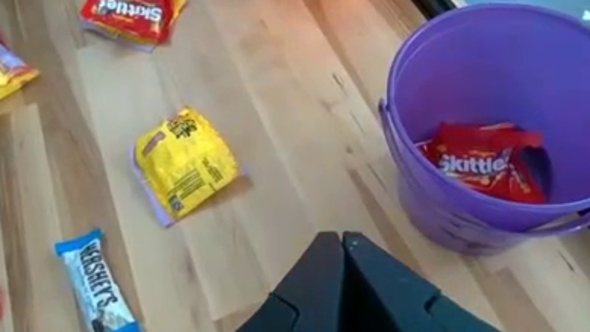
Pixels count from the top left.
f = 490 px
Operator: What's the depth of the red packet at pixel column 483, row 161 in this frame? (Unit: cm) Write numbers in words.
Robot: thirty-five centimetres
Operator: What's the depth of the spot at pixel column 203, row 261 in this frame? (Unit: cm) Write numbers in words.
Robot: thirty-six centimetres
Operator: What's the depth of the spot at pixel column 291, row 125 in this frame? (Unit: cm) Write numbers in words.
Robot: forty-one centimetres
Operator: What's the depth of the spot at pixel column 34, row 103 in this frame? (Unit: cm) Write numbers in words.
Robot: forty-four centimetres
